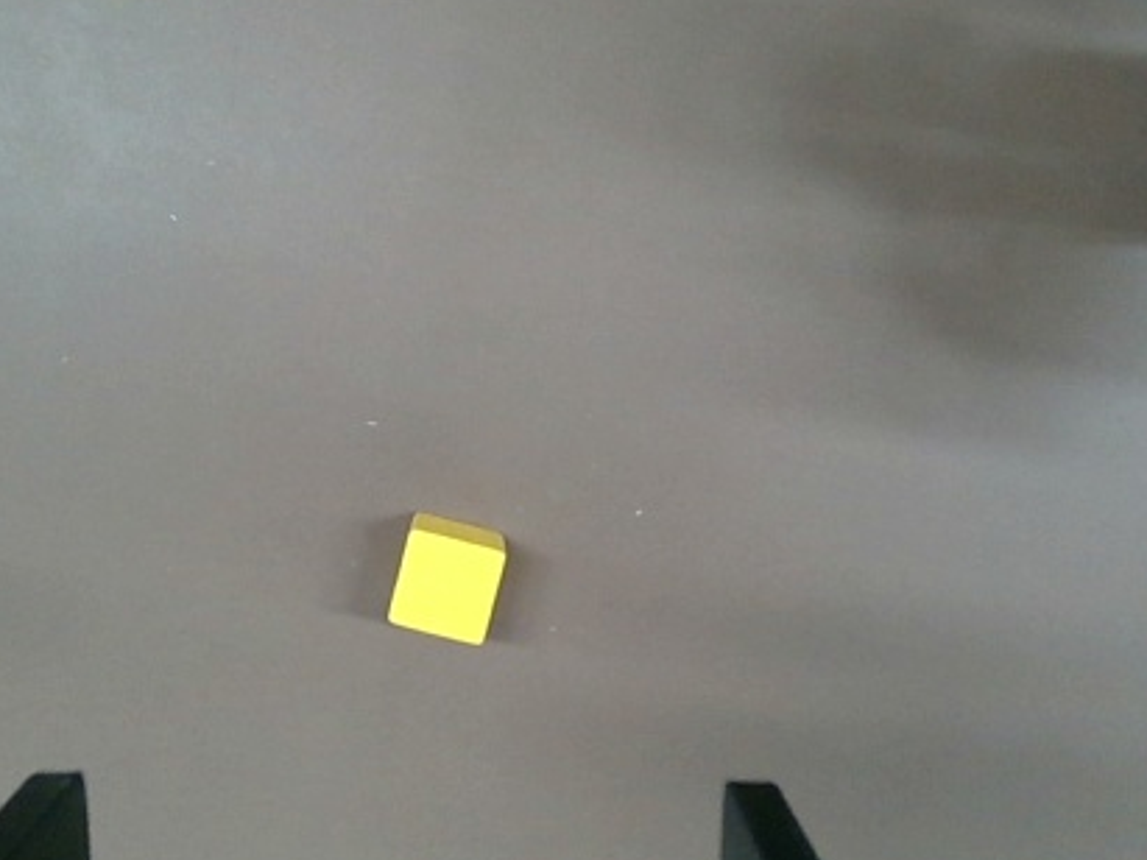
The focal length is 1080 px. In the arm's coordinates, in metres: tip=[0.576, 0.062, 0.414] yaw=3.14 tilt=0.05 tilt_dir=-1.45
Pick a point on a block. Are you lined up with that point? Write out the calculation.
Block: at (453, 565)
Going straight down, the gripper lands at: (465, 476)
Error right in the picture ≈ -0.006 m
Error up in the picture ≈ -0.042 m
Picture right, in the arm's axes = (cos(yaw), sin(yaw)) = (cos(3.14), sin(3.14)) = (-1.000, 0.002)
Picture up, in the arm's axes = (-sin(yaw), cos(yaw)) = (-0.002, -1.000)
Move = error right * picture right + error up * picture up = -0.006 * (-1.000, 0.002) + (-0.042) * (-0.002, -1.000) = (0.006, 0.042) m
Goal = tip + move = (0.576, 0.062) + (0.006, 0.042) = (0.582, 0.104) m
Distance to move = sqrt(0.006^2 + 0.042^2) = 0.042 m
Lined up (within 0.02 m)? 0.042 >= 0.02, so no
